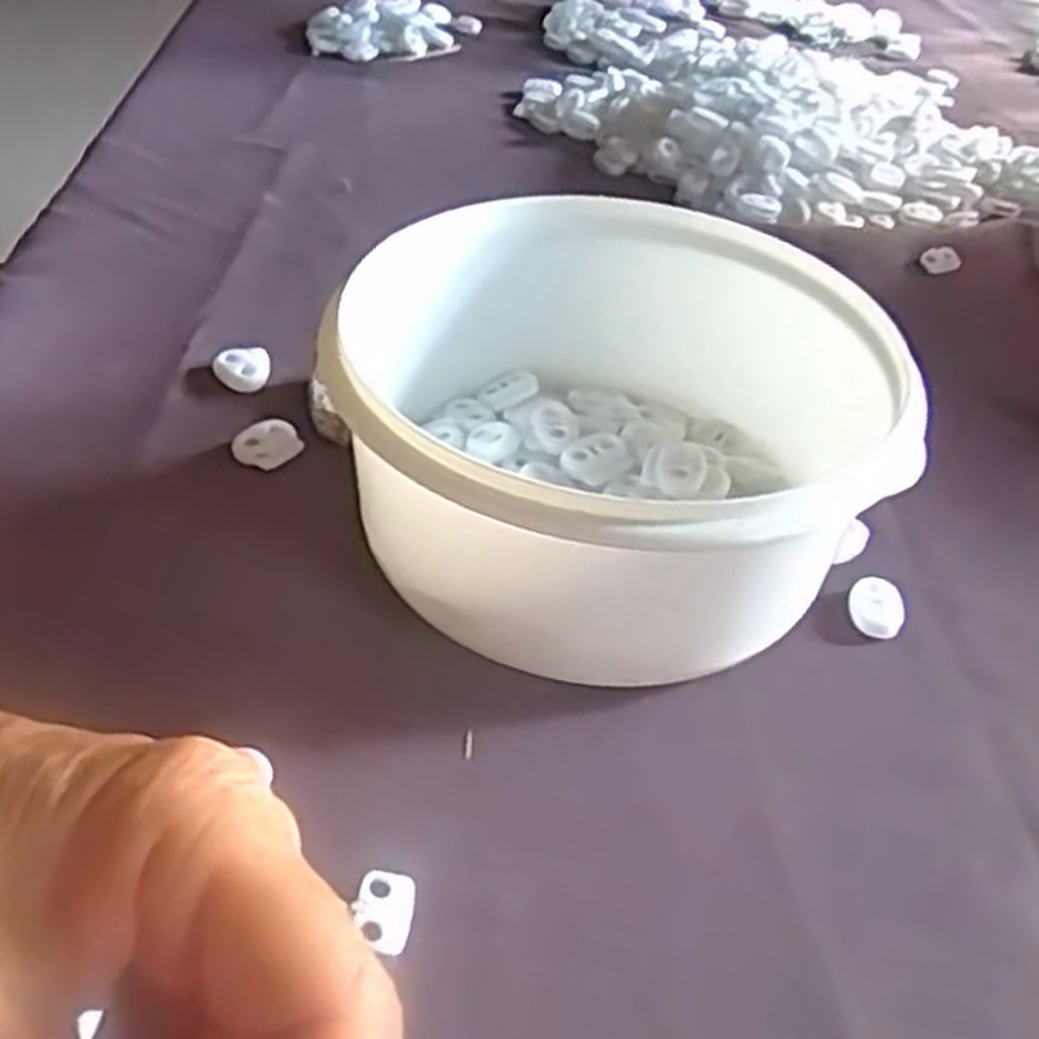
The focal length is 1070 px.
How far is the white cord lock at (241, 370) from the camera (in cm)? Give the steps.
Endpoints: (210, 367), (271, 367)
Actual span ~ 2.3 cm
Span in pixels = 271 - 210 = 61 px
Distance = focal length * actual span / span in pixels = 1070 * 2.3 / 61 = 40.3 cm
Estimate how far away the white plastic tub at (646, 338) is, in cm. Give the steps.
Endpoints: (316, 380), (923, 380)
Actual span ~ 18.1 cm
Span in pixels = 923 - 316 = 607 px
Distance = focal length * actual span / span in pixels = 1070 * 18.1 / 607 = 31.9 cm
